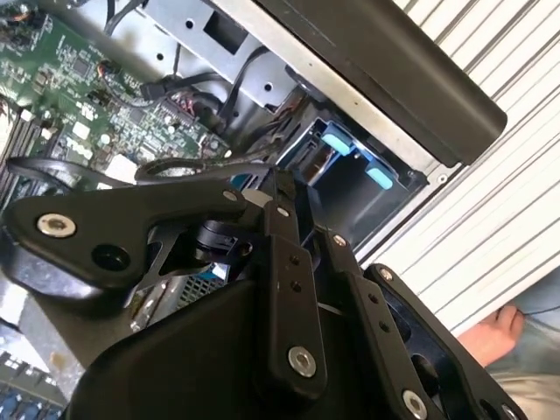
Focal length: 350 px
**Which is closer to the camera if you compare the surface at [450, 335] and the surface at [520, 256]?**
The surface at [450, 335].

**Measure the straight-line distance from the surface at [107, 47] to the surface at [71, 178]. In inches, please.**
5 inches.

**Depth estimate for the surface at [326, 107], please. In inches, please.**
7 inches.

